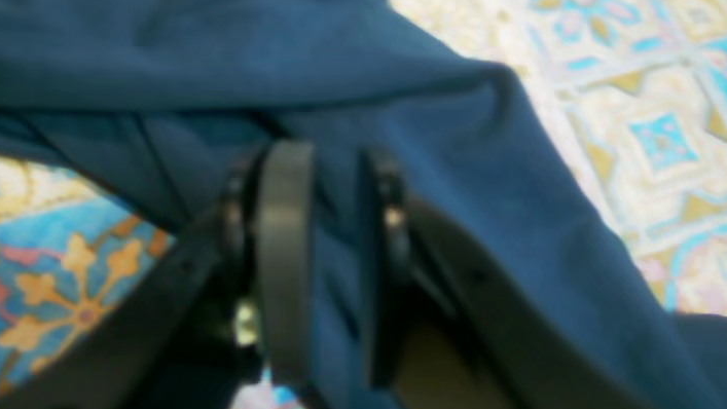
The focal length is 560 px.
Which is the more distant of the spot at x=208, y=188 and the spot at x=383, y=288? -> The spot at x=208, y=188.
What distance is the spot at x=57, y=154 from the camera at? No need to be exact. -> ~218 mm.
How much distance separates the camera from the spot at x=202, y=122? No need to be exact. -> ~208 mm.
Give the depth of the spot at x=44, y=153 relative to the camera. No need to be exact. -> ~218 mm.
